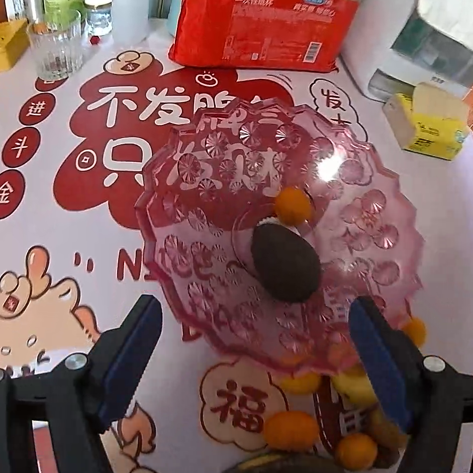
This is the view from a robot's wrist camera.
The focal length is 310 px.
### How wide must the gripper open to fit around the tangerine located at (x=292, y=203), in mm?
About 39mm

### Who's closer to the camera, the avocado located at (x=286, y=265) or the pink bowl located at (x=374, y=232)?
The avocado

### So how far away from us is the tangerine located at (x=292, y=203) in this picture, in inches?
About 12.4in

